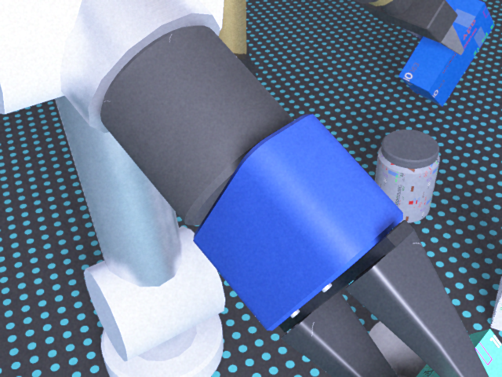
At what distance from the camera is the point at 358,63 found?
132.8 centimetres

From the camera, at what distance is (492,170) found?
102.6cm

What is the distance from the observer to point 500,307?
753 millimetres

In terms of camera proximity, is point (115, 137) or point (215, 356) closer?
point (115, 137)

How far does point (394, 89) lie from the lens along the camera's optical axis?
124.0cm

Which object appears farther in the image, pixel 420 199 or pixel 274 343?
pixel 420 199

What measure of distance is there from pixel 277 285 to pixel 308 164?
62 millimetres

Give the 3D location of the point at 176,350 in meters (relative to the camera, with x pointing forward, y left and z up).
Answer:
(0.707, 0.085, -0.184)

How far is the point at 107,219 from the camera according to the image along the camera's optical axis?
606 millimetres

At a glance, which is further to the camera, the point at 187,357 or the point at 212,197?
the point at 187,357

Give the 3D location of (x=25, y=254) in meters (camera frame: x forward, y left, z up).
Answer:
(0.901, 0.327, -0.095)

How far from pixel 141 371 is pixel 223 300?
0.125 meters

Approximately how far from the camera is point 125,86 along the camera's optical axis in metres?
0.284

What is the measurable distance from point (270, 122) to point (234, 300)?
1.874 feet

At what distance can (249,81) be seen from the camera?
29.3cm

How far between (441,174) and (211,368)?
52.2cm

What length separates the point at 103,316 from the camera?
0.690m
